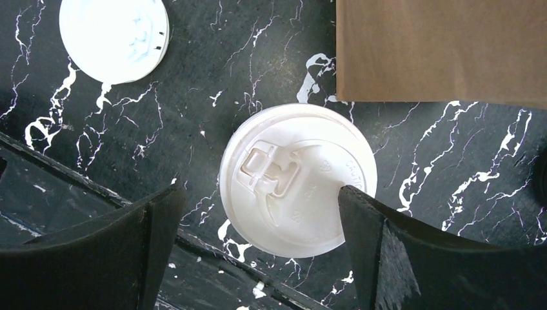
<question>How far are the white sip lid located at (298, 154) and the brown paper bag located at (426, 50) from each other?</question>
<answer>74 millimeters</answer>
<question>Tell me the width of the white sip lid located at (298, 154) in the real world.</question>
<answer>67 millimeters</answer>
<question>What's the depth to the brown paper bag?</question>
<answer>120 millimeters</answer>
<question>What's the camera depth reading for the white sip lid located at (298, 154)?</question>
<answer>143 millimeters</answer>
